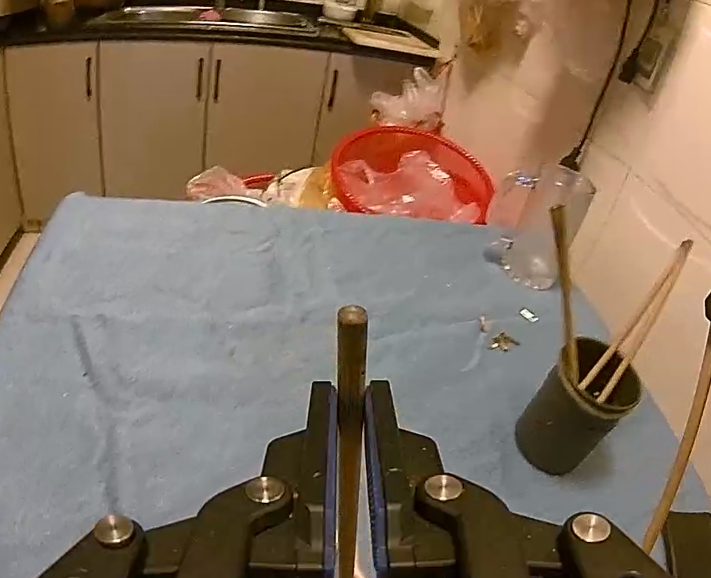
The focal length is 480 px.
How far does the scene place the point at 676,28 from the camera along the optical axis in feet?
1.663

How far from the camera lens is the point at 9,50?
1083mm

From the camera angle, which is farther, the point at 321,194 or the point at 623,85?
the point at 321,194

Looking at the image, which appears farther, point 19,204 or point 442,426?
point 19,204

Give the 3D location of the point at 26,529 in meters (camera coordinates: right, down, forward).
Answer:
(-0.222, 0.168, 0.242)

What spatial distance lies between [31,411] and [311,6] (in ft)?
5.907

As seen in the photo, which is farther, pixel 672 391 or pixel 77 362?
pixel 672 391

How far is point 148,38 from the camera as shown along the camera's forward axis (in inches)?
47.15

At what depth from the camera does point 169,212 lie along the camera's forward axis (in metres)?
0.560

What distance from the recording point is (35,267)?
432mm

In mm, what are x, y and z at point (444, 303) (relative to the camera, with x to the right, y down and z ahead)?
(101, 16, 538)

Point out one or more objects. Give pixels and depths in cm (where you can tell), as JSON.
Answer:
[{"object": "holder", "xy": [578, 416], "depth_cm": 33.3}, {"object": "dark chopstick", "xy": [349, 486]}, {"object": "red basket", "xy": [406, 172], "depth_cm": 84.2}, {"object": "clear glass jug", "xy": [545, 220]}, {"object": "blue cloth", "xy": [185, 361], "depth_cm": 39.7}]

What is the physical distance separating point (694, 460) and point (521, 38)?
868mm

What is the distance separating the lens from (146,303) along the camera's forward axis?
0.437m

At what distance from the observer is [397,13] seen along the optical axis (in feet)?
5.524

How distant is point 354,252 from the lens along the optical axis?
0.574 m

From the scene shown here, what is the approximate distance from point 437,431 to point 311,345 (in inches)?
5.49

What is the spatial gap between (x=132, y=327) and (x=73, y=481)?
16.3 cm
